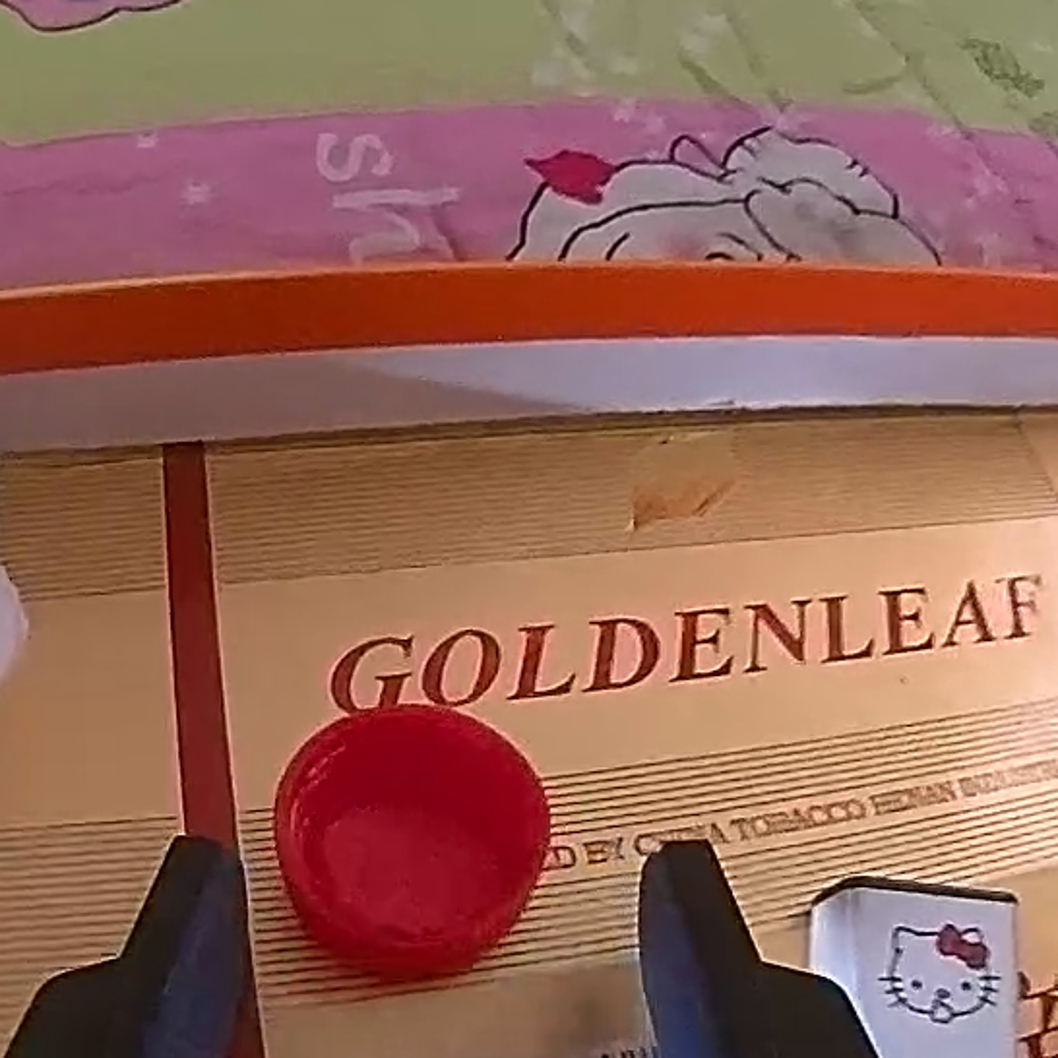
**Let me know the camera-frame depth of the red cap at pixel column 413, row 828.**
5.4 inches.

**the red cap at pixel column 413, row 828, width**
About 1.2 inches across.

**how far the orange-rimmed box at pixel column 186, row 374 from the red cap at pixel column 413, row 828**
Roughly 2.8 inches.

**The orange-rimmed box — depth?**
The depth is 6.4 inches.

